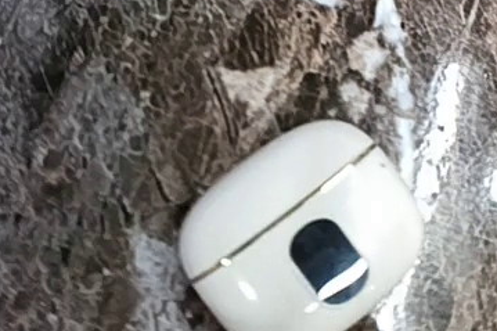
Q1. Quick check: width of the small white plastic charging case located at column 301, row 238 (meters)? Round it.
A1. 0.05 m

